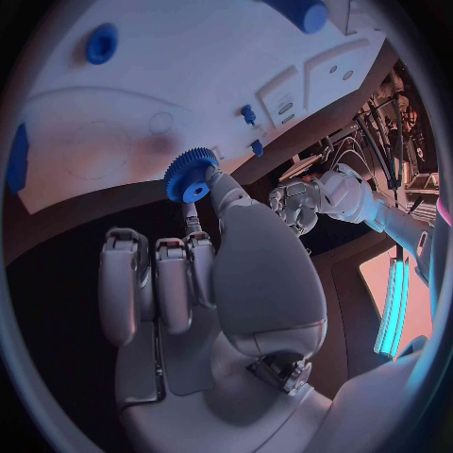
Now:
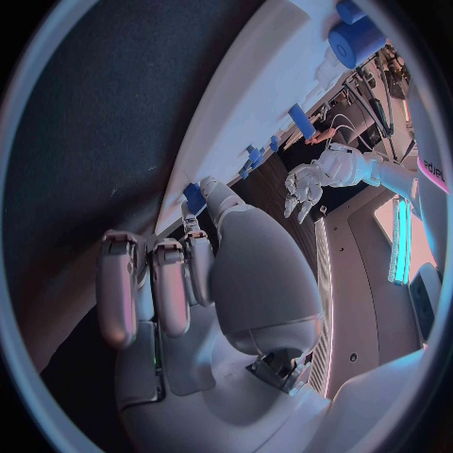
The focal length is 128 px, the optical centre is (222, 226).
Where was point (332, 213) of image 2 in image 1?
[316, 258]
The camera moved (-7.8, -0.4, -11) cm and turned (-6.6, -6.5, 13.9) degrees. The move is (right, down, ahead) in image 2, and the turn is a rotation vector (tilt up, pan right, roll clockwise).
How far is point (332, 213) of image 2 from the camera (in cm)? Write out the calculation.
Same point in image 1: (316, 258)
Lens distortion: too large to triangulate
Estimated depth ~ 244.2 cm
